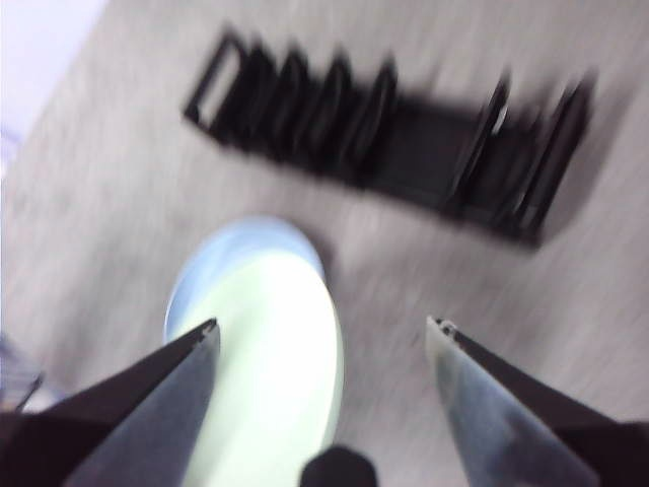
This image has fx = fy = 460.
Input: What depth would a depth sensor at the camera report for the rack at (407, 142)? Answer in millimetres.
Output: 478 millimetres.
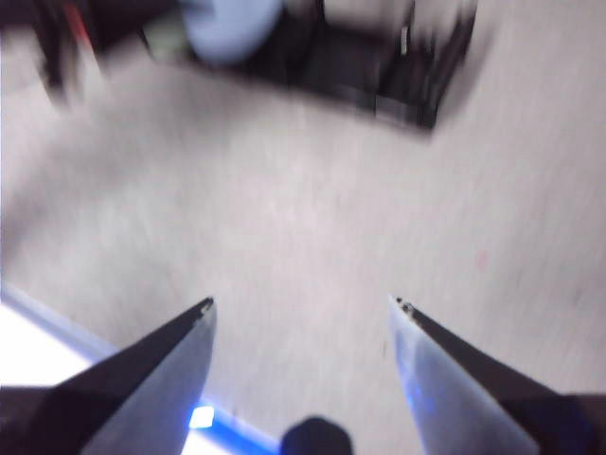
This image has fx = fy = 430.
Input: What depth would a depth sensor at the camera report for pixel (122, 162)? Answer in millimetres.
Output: 538 millimetres.
